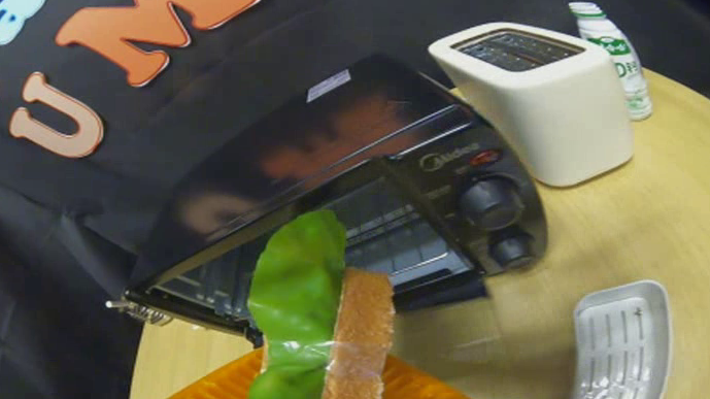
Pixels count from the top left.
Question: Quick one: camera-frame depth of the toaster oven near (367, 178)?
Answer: 0.165 meters from the camera.

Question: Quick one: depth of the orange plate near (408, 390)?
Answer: 0.093 meters from the camera.

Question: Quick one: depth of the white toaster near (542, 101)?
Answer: 0.207 meters from the camera.

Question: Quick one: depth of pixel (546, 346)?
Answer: 0.205 meters from the camera.

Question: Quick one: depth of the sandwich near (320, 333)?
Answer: 0.093 meters from the camera.

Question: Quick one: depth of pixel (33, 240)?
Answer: 0.802 meters from the camera.

